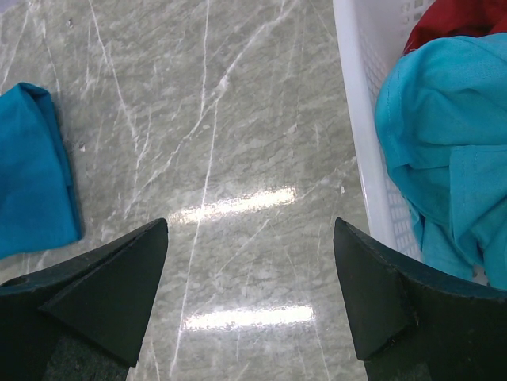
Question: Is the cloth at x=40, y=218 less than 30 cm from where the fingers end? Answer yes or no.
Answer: no

